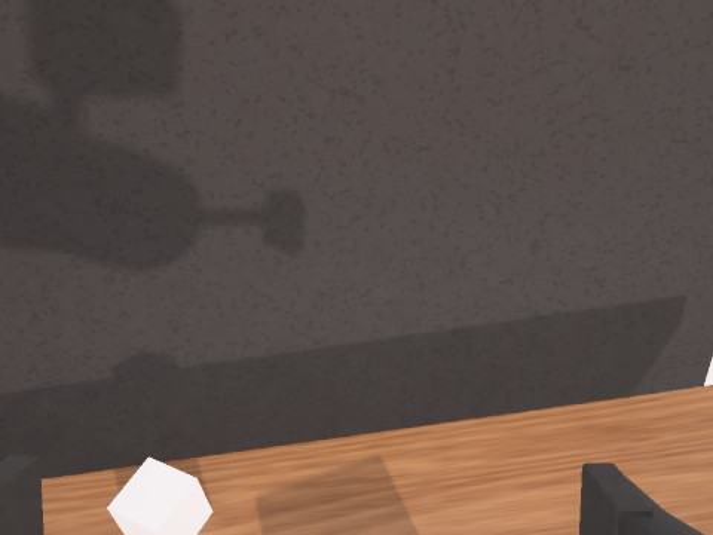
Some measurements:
Question: Given the cube @ column 161, row 503 and point column 578, row 214, return the one closer to the camera. Format: JSON
Answer: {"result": "cube @ column 161, row 503"}

Question: How far from the camera would you say point column 492, row 510 is (cm)? Format: JSON
Answer: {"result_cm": 30.8}

Question: Please determine whether point column 318, row 501 is closer to the camera than point column 531, row 219. Format: JSON
Answer: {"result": true}

Question: How far apart are the cube @ column 161, row 503 and point column 318, row 501 in real space, point to point (cm)? Format: JSON
Answer: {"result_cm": 6.9}

